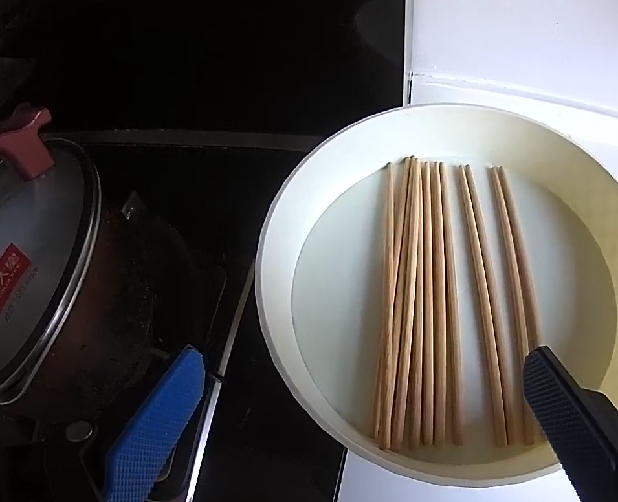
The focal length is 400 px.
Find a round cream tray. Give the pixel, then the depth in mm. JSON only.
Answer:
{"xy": [298, 206], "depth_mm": 296}

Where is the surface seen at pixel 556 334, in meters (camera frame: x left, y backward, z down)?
(-0.179, -0.246, 0.064)

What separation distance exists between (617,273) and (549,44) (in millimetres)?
232

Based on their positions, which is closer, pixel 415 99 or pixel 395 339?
pixel 395 339

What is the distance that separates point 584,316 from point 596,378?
0.167ft

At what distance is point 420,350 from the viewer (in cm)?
25.4

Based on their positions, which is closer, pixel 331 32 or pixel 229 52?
pixel 331 32

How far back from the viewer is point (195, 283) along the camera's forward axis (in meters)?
0.329

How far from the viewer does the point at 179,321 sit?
30.7 cm

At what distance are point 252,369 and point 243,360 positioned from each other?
0.010 m

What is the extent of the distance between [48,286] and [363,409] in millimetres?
199

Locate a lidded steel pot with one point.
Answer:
[15, 271]

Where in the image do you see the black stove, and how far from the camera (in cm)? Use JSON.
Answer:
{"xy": [209, 192], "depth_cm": 38.9}

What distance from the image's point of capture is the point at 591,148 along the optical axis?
14.05 inches

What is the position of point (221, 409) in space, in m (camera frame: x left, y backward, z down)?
(0.069, -0.283, 0.120)

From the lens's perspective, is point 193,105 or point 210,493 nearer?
point 210,493

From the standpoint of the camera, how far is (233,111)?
0.383m

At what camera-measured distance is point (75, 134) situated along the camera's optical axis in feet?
1.581

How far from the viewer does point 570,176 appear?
0.279 meters

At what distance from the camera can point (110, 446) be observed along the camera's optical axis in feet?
0.224
